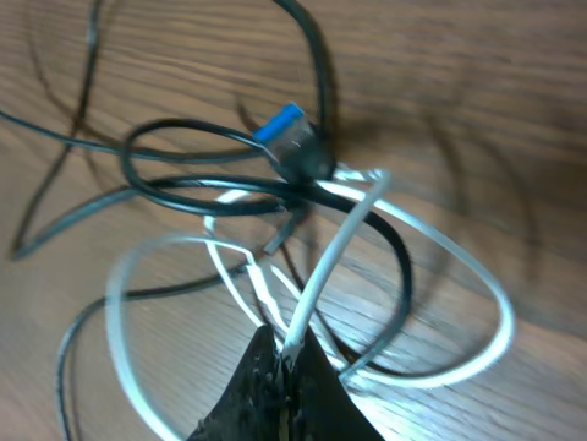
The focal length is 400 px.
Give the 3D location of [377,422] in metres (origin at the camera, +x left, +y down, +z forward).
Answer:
(-0.035, 0.085, 0.169)

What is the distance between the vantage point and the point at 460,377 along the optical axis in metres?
0.155

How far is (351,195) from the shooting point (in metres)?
0.176

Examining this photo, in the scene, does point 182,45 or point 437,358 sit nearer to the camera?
point 437,358

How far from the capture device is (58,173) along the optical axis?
27.6 centimetres

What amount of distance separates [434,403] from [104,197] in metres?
0.219

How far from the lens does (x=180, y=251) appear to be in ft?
0.727

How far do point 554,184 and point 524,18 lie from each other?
0.203 ft

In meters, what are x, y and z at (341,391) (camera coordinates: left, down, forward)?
(-0.008, 0.027, 0.064)

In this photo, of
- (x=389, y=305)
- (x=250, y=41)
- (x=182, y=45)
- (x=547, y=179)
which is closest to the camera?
(x=547, y=179)

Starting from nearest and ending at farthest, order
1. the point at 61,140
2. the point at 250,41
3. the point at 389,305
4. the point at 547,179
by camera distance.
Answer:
the point at 547,179 < the point at 389,305 < the point at 250,41 < the point at 61,140

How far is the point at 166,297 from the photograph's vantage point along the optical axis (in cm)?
22.5

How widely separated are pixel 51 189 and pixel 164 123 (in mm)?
120

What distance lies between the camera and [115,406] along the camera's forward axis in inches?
9.57

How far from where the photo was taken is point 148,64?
236mm

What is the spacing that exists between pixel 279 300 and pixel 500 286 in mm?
94

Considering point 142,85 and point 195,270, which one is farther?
point 142,85

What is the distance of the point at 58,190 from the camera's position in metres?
0.276

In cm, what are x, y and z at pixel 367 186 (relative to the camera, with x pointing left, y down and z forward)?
(-3.2, -1.5, 17.4)

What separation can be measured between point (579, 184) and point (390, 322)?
0.084 meters

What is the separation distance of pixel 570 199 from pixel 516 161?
0.021 m

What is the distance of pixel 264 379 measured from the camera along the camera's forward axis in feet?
0.222

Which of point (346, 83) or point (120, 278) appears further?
point (120, 278)
